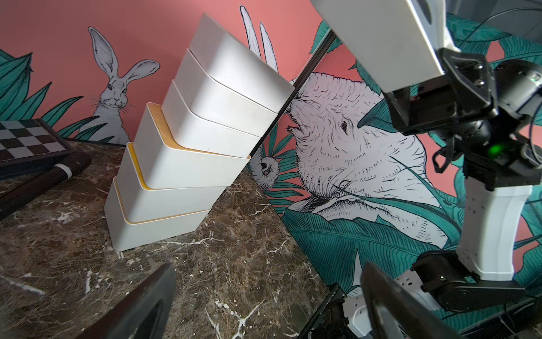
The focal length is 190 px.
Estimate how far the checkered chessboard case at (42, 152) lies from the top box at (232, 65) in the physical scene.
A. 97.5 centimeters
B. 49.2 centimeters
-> B.
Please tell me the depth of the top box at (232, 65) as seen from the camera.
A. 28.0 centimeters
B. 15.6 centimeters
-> A.
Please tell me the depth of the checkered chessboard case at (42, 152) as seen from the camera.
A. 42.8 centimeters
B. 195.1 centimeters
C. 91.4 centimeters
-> A.
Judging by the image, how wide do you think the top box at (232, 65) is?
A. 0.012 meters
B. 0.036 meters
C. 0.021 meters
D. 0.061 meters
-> D.
